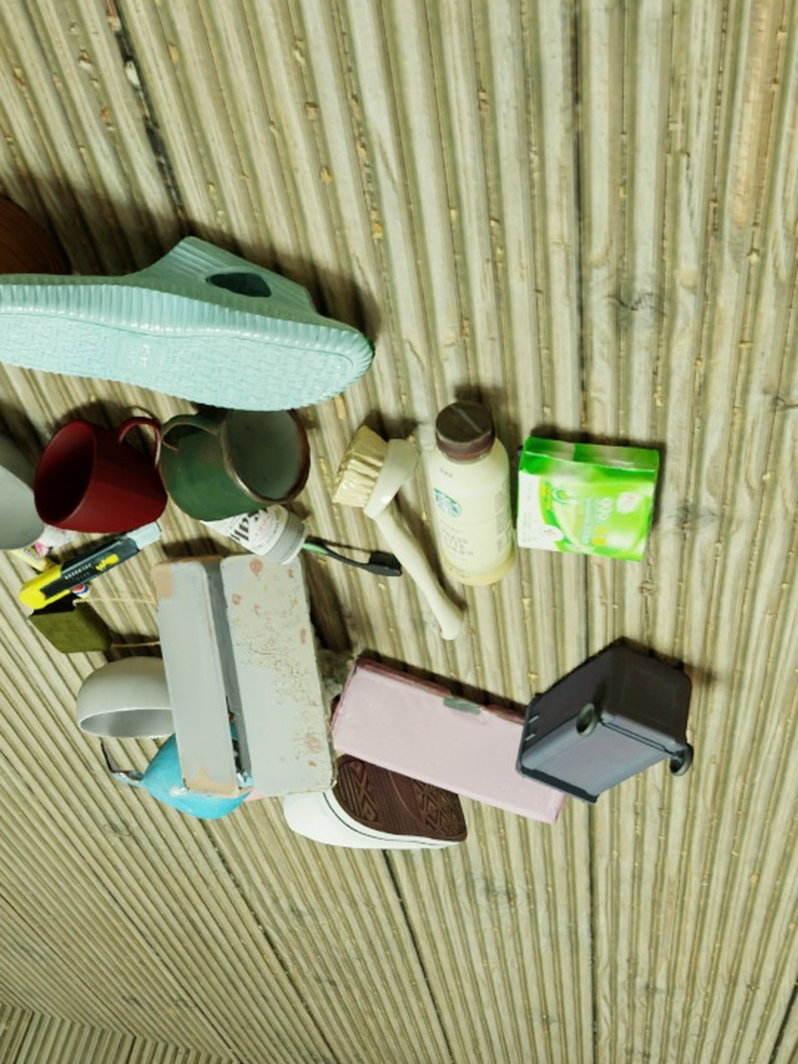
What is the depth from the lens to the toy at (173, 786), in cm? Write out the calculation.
Edges: (104, 748), (233, 812)
Real size across the view: about 14.7 cm
Apparent size = sqrt((233 - 104)^2 + (812 - 748)^2) = 144 px
Focal length: about 1360 px
Distance from the camera = focal length * real size / apparent size = 1360 * 14.7 / 144 = 138.8 cm
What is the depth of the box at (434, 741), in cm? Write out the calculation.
Edges: (332, 713), (565, 795)
Real size across the view: about 24.0 cm
Apparent size = sqrt((565 - 332)^2 + (795 - 713)^2) = 247 px
Distance from the camera = focal length * real size / apparent size = 1360 * 24.0 / 247 = 132.1 cm
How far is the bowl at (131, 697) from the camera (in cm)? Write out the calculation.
Edges: (75, 702), (170, 702)
Real size across the view: about 9.7 cm
Apparent size = 170 - 75 = 95 px
Distance from the camera = focal length * real size / apparent size = 1360 * 9.7 / 95 = 138.9 cm
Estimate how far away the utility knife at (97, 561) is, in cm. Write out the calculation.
Edges: (20, 601), (160, 526)
Real size across the view: about 14.5 cm
Apparent size = sqrt((160 - 20)^2 + (601 - 526)^2) = 159 px
Distance from the camera = focal length * real size / apparent size = 1360 * 14.5 / 159 = 124.0 cm
